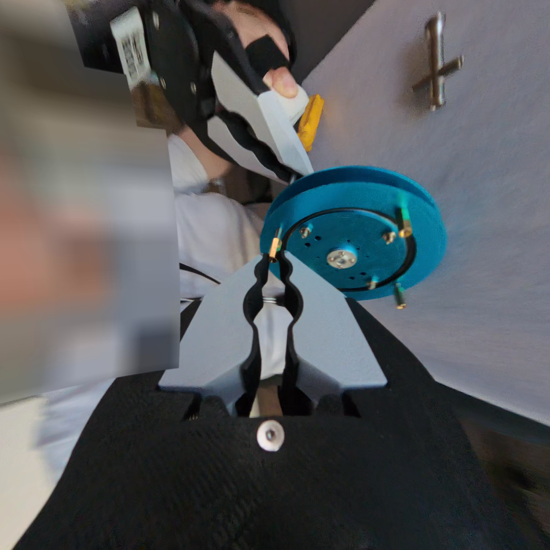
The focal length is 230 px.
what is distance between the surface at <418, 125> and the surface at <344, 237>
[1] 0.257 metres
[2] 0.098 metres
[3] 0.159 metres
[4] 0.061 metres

2

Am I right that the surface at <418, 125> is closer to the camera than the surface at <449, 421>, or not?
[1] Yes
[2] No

2

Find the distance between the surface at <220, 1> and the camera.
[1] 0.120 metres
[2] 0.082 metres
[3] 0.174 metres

3

